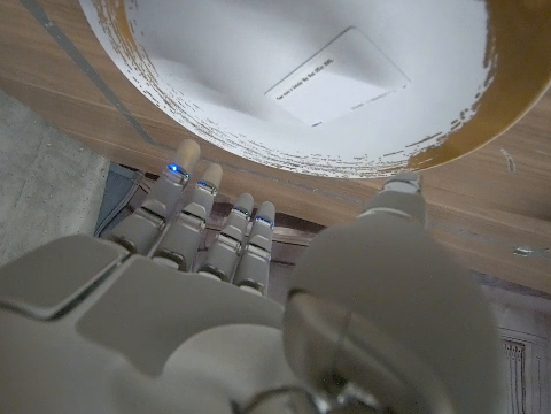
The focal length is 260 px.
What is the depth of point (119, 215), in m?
0.648
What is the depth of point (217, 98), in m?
0.224
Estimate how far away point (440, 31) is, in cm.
11.6
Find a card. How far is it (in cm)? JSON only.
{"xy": [338, 78], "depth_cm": 16.2}
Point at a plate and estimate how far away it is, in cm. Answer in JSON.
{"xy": [479, 128], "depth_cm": 14.8}
